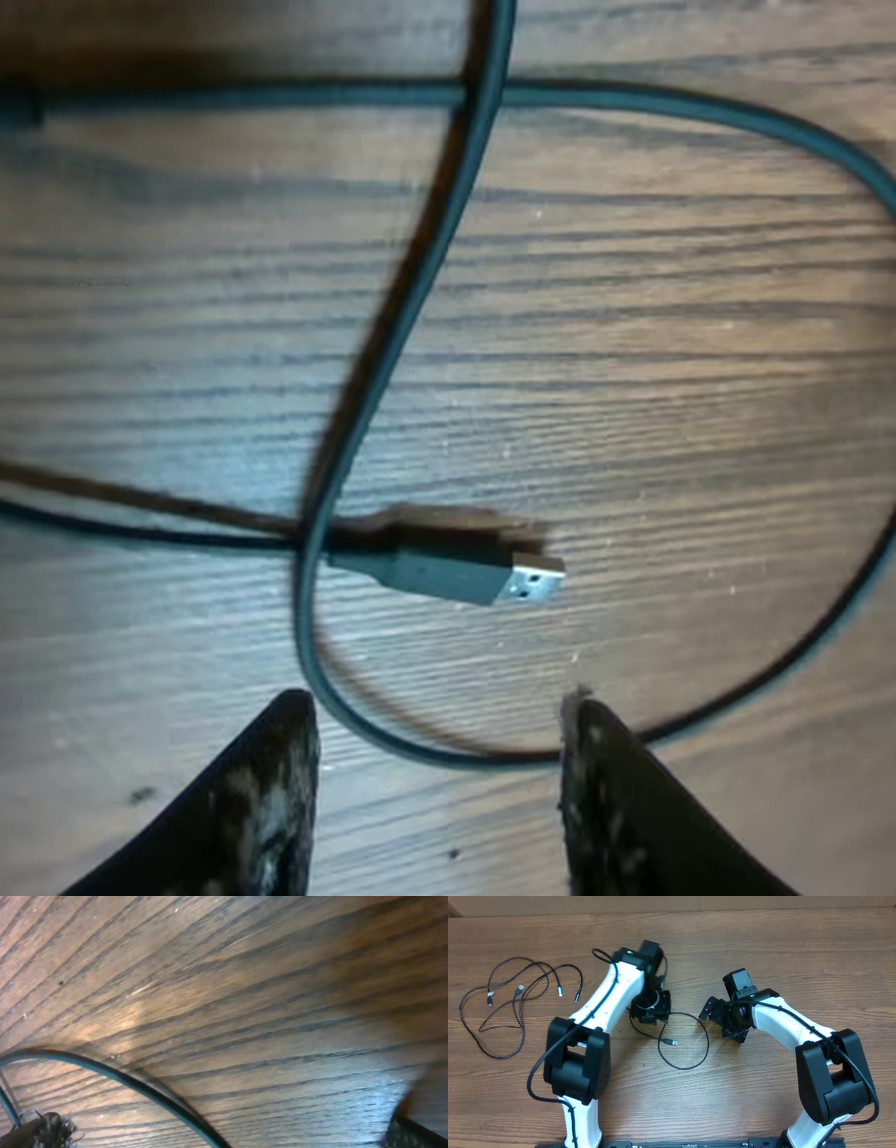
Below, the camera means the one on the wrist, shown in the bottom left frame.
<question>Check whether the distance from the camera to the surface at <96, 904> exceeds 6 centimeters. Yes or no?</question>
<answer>Yes</answer>
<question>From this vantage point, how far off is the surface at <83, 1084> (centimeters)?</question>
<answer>About 14.7 centimeters.</answer>
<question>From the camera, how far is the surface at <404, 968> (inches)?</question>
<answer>Depth: 3.0 inches.</answer>
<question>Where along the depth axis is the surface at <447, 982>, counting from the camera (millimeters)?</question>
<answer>Its depth is about 73 millimeters.</answer>
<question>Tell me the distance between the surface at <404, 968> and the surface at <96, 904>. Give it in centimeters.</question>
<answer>Best guess: 9.1 centimeters.</answer>
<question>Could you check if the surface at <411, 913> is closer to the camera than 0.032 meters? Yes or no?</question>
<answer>No</answer>
